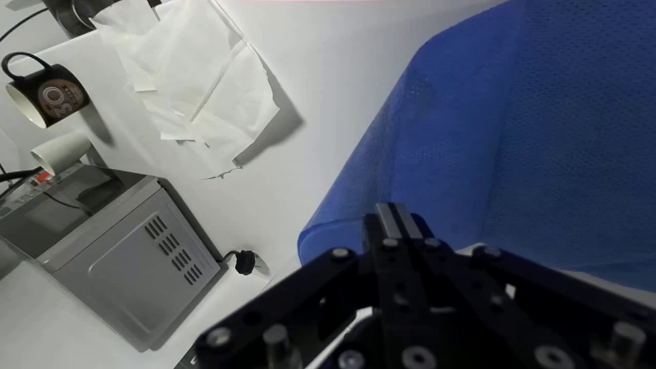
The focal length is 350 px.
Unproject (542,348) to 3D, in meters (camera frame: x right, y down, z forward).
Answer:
(0.045, 0.034, 0.072)

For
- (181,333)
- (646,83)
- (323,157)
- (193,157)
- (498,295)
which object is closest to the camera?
(498,295)

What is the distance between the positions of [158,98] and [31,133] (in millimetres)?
792

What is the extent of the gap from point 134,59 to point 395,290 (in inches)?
20.68

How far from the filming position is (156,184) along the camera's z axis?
0.712m

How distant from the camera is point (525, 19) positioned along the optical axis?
0.232 meters

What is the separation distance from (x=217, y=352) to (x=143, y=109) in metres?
0.608

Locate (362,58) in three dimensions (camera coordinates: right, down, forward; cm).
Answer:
(3.6, -11.4, 31.7)

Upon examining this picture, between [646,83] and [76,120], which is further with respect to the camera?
[76,120]

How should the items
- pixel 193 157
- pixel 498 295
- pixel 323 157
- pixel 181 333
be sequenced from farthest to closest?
pixel 181 333 > pixel 193 157 > pixel 323 157 > pixel 498 295

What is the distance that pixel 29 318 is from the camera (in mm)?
980

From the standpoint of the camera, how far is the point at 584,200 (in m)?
0.289

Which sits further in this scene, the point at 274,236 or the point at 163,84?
the point at 274,236

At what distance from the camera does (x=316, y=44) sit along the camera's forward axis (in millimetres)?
333

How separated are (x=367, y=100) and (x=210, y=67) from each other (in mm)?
198

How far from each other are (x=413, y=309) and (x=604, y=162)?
0.865 ft

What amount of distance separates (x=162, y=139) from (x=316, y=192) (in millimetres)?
328

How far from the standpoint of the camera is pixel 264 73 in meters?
0.377

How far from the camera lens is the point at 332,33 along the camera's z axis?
317mm

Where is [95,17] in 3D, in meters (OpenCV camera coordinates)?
(-0.315, -0.231, 0.486)

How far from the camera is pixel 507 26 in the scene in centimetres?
23.5

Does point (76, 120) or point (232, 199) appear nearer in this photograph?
point (232, 199)

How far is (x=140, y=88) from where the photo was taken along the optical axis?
1.716 feet
